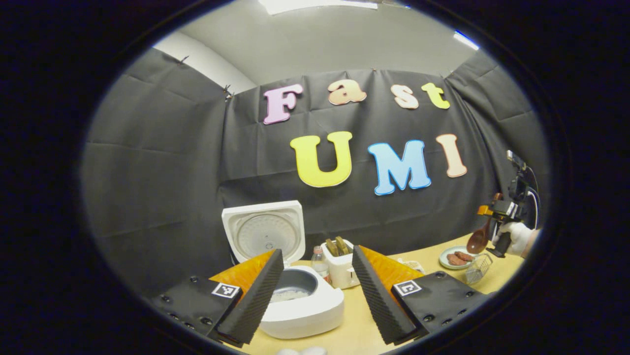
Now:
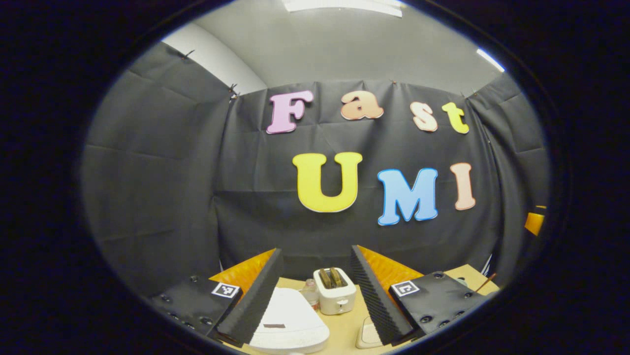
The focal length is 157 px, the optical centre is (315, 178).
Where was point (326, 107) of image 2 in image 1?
[315, 96]
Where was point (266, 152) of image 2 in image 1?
[265, 140]
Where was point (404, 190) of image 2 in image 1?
[394, 161]
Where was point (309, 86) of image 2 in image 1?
[298, 80]
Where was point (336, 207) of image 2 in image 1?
[334, 181]
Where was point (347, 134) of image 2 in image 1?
[336, 117]
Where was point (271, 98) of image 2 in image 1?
[265, 94]
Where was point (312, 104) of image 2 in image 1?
[302, 95]
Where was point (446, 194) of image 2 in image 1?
[435, 162]
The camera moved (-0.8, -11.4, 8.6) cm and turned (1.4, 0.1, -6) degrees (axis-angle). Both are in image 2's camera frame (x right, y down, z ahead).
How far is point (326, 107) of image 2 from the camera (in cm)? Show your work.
Match in image 1: (315, 96)
Lens distortion: too large to triangulate
Depth by eye ≈ 88.1 cm
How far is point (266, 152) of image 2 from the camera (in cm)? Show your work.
Match in image 1: (265, 140)
Lens distortion: too large to triangulate
Depth by eye ≈ 86.6 cm
